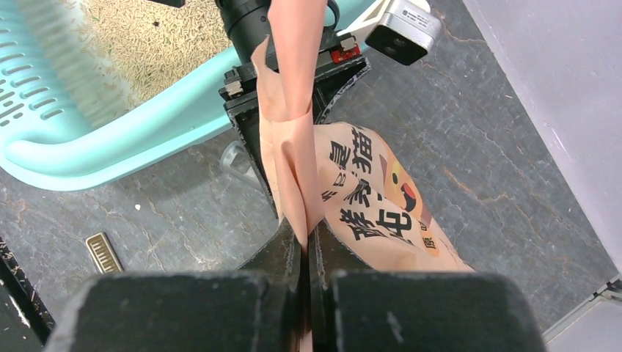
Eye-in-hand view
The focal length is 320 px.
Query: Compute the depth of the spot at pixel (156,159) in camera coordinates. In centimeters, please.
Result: 31.8 cm or so.
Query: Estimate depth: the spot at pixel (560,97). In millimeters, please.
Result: The depth is 445 mm.
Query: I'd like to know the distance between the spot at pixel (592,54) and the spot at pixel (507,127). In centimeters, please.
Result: Approximately 12.8 cm.
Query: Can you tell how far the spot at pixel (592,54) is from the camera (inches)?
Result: Approximately 15.1 in.
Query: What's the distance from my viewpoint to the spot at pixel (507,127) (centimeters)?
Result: Roughly 47.9 cm.
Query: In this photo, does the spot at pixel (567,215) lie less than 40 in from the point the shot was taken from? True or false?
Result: true
